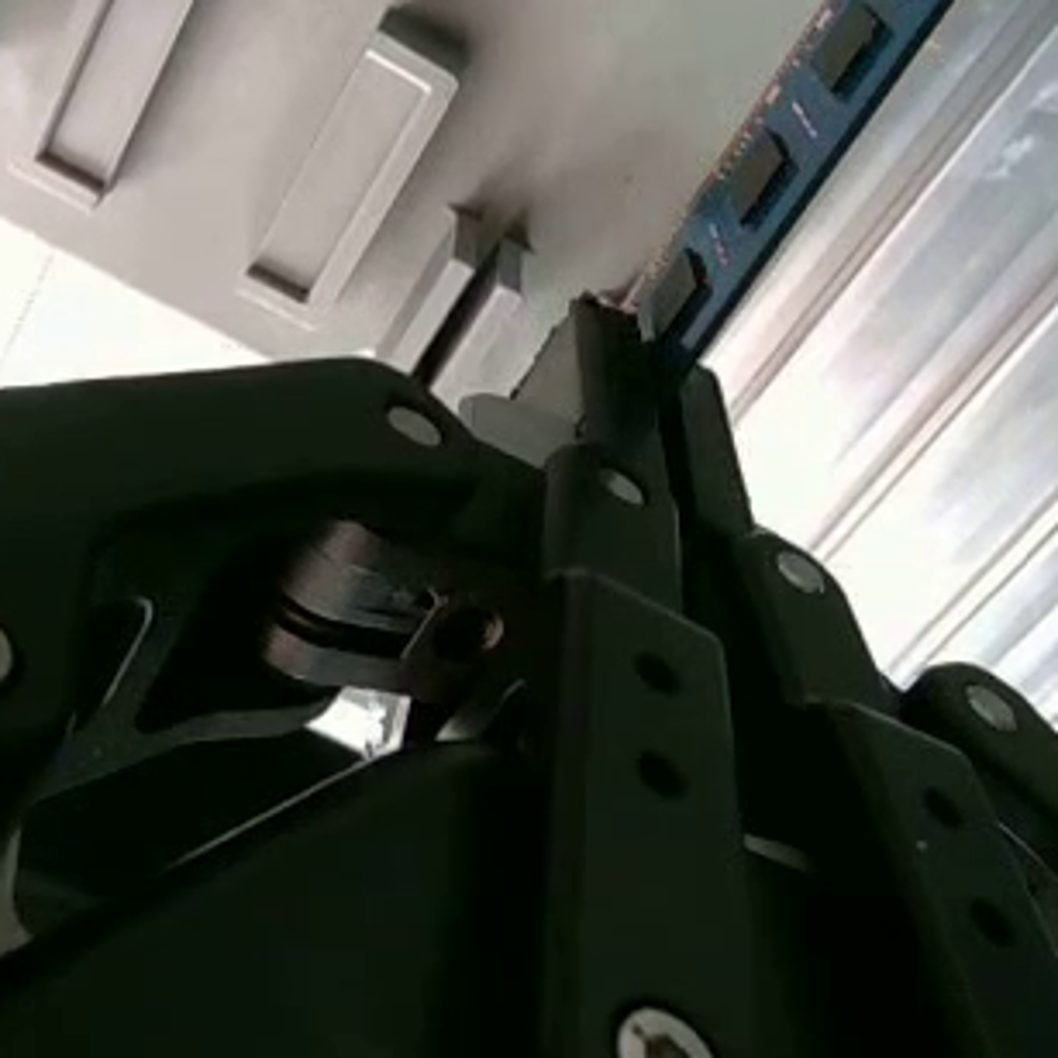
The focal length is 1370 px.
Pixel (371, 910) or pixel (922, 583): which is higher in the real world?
Pixel (371, 910).

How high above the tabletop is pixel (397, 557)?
16.8 cm.

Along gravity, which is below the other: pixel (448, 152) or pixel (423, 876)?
Pixel (448, 152).

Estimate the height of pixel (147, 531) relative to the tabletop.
18.2 cm.

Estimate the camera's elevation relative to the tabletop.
26.0 cm.

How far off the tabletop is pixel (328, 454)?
16.7 cm.

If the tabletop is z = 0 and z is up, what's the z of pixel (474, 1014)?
21.3 cm.

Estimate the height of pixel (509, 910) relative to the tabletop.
20.5 cm.

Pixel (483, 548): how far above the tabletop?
16.4 cm.

